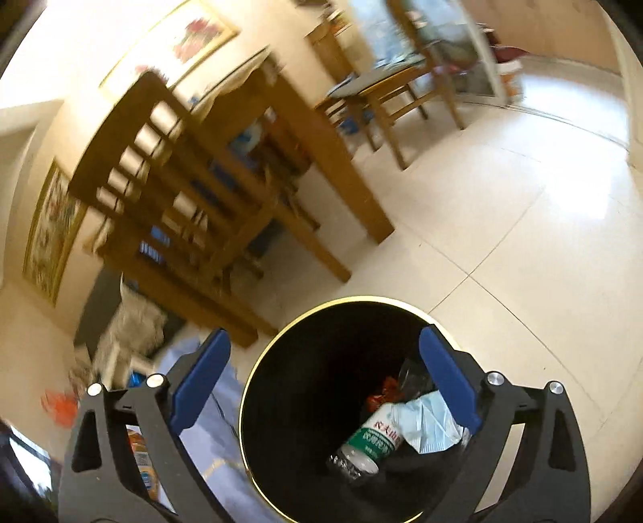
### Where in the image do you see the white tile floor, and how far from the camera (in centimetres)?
(523, 241), 55.0cm

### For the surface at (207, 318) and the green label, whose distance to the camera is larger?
The surface at (207, 318).

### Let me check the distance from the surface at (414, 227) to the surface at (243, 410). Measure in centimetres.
79.9cm.

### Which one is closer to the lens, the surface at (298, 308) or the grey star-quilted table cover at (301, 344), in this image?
I can't spot any grey star-quilted table cover.

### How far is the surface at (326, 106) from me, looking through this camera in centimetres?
127.3cm.

